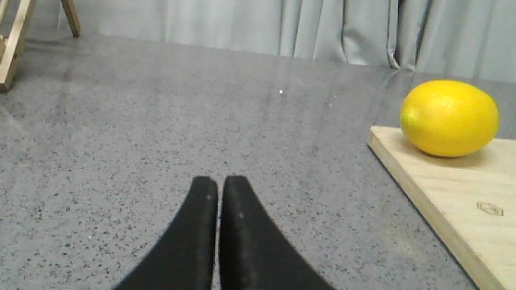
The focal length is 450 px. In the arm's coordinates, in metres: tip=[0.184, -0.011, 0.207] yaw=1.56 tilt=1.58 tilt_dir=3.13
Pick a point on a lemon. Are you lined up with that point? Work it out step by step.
Lemon: at (448, 118)
Where the gripper would land, going straight down: below the picture
Error right in the picture ~ 0.191 m
Error up in the picture ~ 0.234 m
Picture right, in the arm's axes = (cos(yaw), sin(yaw)) = (cos(1.56), sin(1.56)) = (0.011, 1.000)
Picture up, in the arm's axes = (-sin(yaw), cos(yaw)) = (-1.000, 0.011)
Move = error right * picture right + error up * picture up = 0.191 * (0.011, 1.000) + 0.234 * (-1.000, 0.011) = (-0.232, 0.194) m
Target = tip + move = (0.184, -0.011) + (-0.232, 0.194) = (-0.048, 0.183) m
Distance to move = sqrt((-0.232)**2 + 0.194**2) = 0.302 m
Lined up (within 0.02 m)? 0.302 >= 0.02, so no
